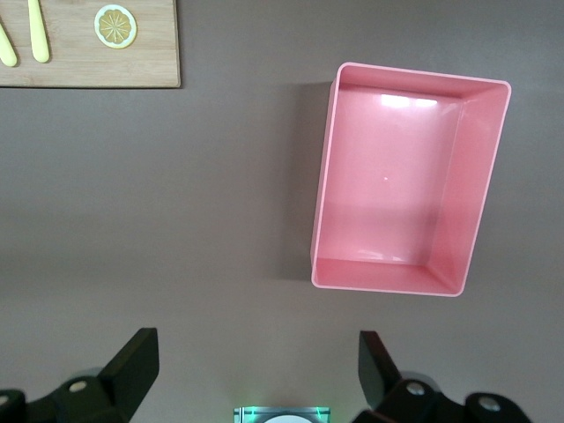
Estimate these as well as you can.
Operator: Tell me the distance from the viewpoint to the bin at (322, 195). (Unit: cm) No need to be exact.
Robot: 51 cm, roughly.
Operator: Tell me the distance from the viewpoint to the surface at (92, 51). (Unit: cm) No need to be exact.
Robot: 51 cm, roughly.
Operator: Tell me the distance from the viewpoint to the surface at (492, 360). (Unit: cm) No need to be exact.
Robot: 68 cm, roughly.
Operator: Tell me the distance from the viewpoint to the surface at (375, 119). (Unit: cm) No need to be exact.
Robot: 56 cm, roughly.
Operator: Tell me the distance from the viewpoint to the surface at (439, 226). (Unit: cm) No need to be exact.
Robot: 60 cm, roughly.
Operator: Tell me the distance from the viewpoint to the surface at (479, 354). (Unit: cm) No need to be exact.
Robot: 67 cm, roughly.
